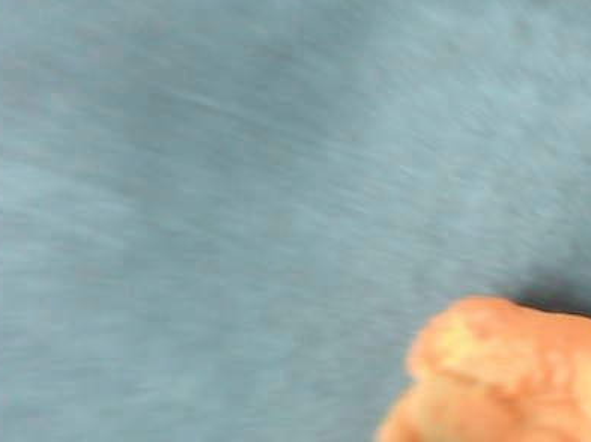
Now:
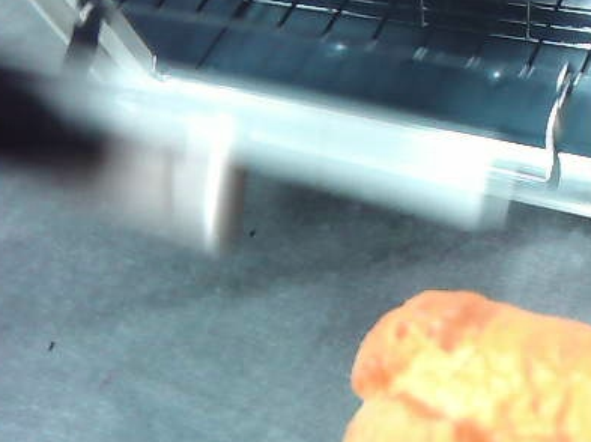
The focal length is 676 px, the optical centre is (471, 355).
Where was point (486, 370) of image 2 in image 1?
moved
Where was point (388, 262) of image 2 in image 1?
out of view
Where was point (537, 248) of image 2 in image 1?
out of view
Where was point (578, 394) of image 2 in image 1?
moved
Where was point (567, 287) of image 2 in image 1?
out of view
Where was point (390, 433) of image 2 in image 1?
moved
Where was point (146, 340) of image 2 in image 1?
out of view
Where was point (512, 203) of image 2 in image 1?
out of view
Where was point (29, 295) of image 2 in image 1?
out of view
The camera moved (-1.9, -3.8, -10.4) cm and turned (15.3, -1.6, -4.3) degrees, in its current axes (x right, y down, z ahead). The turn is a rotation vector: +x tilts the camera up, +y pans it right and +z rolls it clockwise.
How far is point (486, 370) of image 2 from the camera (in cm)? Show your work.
In image 1: it moved, so can't triangulate
Depth ≈ 11.6 cm
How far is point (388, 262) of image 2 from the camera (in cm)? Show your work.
In image 1: out of view, so can't triangulate
Depth ≈ 35.7 cm
